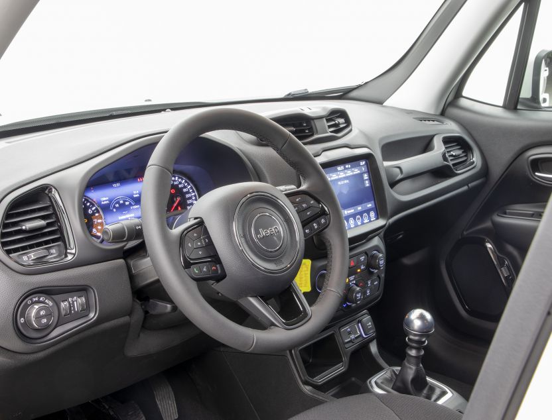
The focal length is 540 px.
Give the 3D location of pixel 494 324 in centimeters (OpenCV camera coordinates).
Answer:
(92, 49, 228)

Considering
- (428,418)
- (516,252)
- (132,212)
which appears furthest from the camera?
(516,252)

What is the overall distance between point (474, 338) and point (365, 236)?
885 millimetres

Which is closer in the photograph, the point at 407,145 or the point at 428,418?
the point at 428,418

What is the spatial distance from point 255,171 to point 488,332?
1.34 m

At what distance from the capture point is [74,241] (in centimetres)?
125

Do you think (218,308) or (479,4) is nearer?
(218,308)

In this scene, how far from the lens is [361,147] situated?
1.89 metres

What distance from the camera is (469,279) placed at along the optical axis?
2375 millimetres

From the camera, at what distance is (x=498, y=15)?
2178 millimetres

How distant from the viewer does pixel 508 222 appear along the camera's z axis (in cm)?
225

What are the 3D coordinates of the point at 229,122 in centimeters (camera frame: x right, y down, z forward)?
(-11, -20, 123)

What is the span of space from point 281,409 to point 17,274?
1025 millimetres

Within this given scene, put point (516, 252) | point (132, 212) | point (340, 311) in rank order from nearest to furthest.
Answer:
point (132, 212) → point (340, 311) → point (516, 252)

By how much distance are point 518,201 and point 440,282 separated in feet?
1.59

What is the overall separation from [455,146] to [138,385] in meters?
1.63

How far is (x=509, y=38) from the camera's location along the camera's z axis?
2.29 metres

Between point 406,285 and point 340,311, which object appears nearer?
point 340,311

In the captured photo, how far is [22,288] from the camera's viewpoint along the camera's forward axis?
3.80ft

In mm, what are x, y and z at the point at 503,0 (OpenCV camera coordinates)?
(891, -821, 2115)

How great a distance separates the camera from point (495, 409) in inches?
20.6

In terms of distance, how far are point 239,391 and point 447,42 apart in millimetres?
1649

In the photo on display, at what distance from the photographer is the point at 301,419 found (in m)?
1.23
